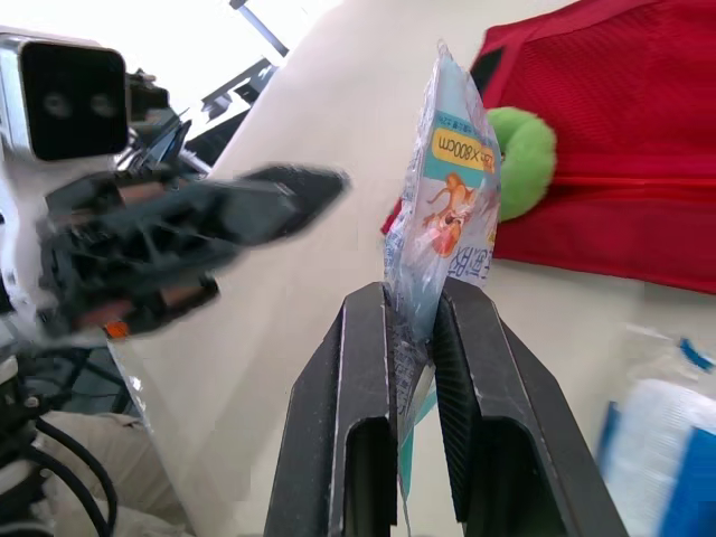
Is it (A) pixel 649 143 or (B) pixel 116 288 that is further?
(A) pixel 649 143

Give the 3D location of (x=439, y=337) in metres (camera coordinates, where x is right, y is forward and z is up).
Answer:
(0.015, 0.081, -0.014)

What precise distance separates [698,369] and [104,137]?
23.4 centimetres

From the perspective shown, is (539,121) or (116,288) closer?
(116,288)

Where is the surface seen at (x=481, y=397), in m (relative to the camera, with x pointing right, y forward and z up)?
(0.017, 0.062, -0.019)

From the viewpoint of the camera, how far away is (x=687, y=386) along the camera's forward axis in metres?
0.150

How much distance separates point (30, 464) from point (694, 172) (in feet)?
1.207

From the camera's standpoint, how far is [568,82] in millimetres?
243

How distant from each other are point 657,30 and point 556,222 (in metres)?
0.112

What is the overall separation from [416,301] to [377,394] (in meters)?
0.026

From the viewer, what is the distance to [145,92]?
0.191 m

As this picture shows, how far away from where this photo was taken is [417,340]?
3.33 inches

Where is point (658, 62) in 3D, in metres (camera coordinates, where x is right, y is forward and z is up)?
(0.145, 0.210, 0.097)

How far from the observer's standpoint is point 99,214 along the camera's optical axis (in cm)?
16.0

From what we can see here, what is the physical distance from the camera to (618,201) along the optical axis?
0.190 metres

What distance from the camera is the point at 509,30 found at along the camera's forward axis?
309 millimetres

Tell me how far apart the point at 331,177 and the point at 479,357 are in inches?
3.43

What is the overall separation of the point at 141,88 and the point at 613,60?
23.4 centimetres

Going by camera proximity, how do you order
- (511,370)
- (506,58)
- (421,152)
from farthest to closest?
(506,58) > (421,152) > (511,370)

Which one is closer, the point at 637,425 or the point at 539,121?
the point at 637,425

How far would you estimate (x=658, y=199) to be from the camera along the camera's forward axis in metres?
0.179

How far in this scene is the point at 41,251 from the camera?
0.153m

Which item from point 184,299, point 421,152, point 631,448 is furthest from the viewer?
point 184,299
